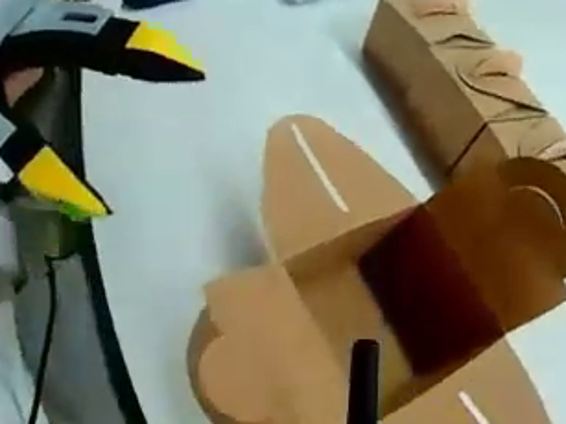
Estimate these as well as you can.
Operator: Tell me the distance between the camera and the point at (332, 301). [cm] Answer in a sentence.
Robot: From the lens, the point at (332, 301) is about 27.2 cm away.
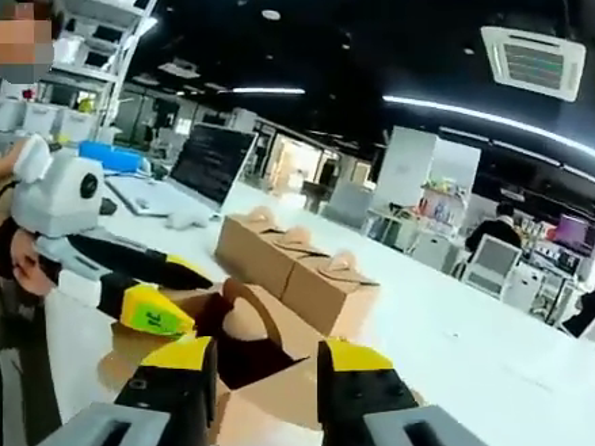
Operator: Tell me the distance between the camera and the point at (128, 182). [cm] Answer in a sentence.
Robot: From the lens, the point at (128, 182) is about 79.5 cm away.
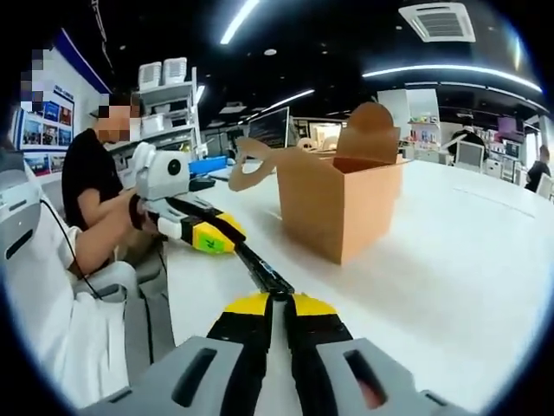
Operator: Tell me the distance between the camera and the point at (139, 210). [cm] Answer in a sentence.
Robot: From the lens, the point at (139, 210) is about 21.7 cm away.
